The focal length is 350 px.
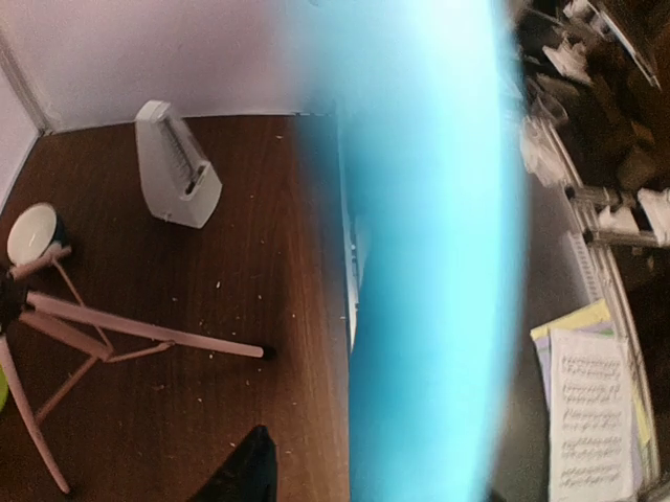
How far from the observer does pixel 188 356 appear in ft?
1.426

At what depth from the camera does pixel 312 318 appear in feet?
1.581

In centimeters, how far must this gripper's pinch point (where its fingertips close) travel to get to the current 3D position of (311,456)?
36.4

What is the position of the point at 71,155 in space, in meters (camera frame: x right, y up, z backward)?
(-0.568, 0.222, -0.561)

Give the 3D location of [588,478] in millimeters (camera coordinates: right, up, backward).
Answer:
(387, -343, -391)

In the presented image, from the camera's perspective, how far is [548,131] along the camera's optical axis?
2.446ft

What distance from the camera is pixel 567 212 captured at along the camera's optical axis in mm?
640

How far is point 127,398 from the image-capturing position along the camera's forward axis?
39.4cm

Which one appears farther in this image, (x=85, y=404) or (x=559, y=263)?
(x=559, y=263)

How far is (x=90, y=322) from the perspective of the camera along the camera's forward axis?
0.252 m

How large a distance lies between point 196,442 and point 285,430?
0.119 metres

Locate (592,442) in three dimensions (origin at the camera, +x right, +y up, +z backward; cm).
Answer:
(40.1, -29.3, -42.1)

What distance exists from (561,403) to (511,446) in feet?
0.367

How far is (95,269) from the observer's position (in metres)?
0.467

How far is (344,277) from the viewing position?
517 mm

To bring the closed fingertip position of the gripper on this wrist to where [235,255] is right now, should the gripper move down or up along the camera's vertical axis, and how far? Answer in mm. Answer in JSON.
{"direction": "up", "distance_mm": 62}

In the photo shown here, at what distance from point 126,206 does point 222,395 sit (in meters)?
0.362

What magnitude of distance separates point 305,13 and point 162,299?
537 mm

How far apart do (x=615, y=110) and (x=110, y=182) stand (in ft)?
8.896

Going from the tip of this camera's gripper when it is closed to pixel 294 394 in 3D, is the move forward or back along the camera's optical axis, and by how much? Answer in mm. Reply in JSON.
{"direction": "forward", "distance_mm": 339}

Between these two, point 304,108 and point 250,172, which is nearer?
point 250,172

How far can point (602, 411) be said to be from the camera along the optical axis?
44.7cm

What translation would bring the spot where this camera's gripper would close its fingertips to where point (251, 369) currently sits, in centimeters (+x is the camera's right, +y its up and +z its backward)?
(-12.3, -8.9, -34.6)

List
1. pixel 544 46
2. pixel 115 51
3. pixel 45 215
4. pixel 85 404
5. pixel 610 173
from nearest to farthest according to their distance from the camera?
pixel 85 404 → pixel 45 215 → pixel 115 51 → pixel 544 46 → pixel 610 173

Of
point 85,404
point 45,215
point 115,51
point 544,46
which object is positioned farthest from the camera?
point 544,46

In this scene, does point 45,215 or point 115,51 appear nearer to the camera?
point 45,215

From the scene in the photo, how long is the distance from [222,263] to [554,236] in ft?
1.969
